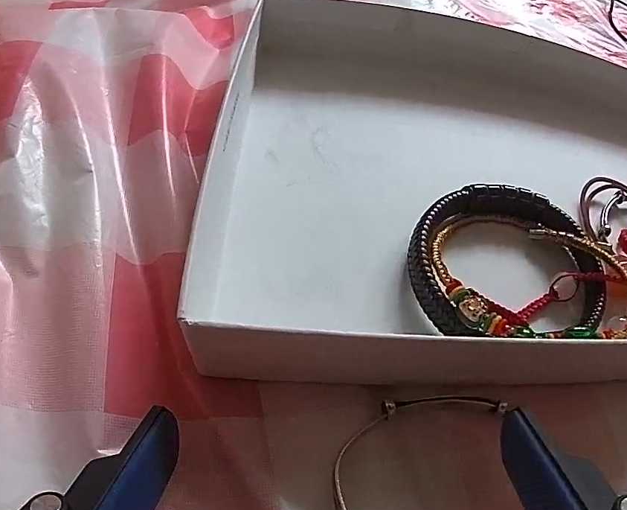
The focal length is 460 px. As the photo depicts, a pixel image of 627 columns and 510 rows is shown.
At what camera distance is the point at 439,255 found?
5.74 inches

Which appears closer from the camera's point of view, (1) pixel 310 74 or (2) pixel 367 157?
(2) pixel 367 157

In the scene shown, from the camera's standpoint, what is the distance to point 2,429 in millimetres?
101

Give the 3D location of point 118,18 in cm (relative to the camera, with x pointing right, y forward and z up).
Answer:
(-10.7, 21.2, 13.1)

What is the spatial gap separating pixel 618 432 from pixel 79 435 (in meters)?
0.170

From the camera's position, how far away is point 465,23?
209 mm

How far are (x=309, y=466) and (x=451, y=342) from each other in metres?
0.051

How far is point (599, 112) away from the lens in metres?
0.233

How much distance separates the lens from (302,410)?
12.5 cm

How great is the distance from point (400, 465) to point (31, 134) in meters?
0.175

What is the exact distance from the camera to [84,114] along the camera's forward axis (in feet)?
0.545

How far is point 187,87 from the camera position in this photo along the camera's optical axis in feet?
0.672

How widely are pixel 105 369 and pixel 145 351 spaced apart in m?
0.014

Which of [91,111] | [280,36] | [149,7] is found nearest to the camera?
[91,111]

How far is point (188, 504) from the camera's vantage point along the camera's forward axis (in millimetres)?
106

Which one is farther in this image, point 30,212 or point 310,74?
point 310,74

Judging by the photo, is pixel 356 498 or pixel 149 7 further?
pixel 149 7

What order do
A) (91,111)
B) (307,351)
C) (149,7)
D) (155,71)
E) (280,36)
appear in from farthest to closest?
(149,7) → (280,36) → (155,71) → (91,111) → (307,351)

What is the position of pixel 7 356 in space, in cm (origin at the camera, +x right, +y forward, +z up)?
(-9.2, 11.3, -2.8)

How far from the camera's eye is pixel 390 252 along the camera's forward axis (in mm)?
159

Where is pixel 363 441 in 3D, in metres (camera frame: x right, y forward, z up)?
(0.014, 0.121, -0.052)

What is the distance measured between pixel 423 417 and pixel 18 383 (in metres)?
0.121

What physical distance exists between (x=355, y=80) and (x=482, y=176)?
0.263ft
